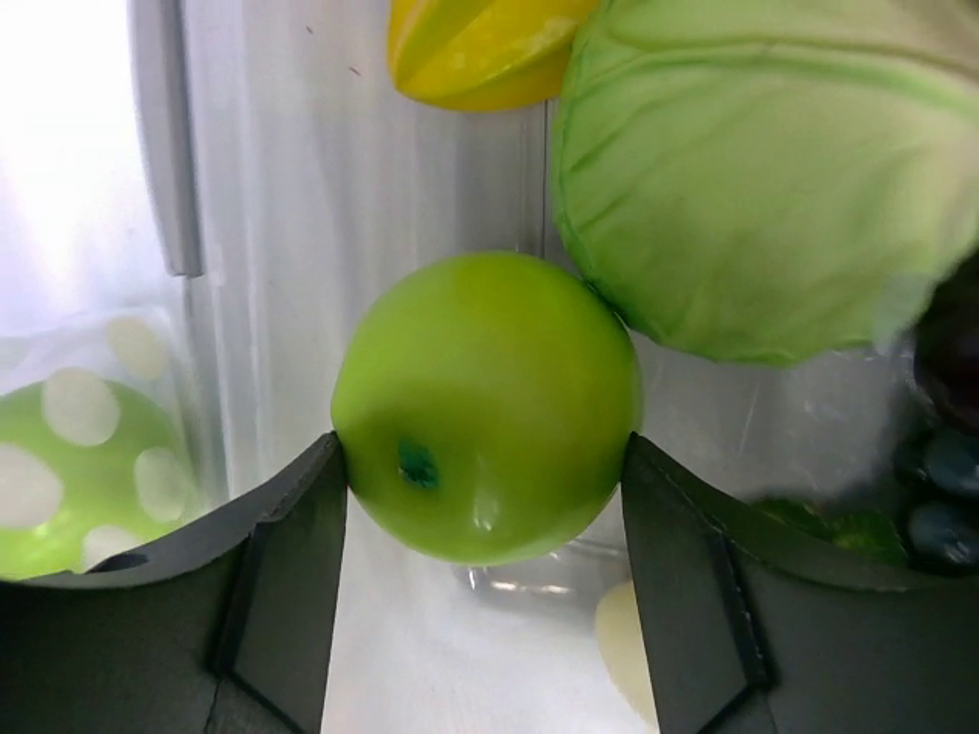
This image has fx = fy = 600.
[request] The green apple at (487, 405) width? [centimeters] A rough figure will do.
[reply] 7cm
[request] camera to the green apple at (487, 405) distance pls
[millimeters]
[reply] 122mm
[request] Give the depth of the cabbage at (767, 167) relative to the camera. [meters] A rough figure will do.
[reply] 0.10m
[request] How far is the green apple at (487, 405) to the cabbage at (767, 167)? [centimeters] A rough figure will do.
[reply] 7cm
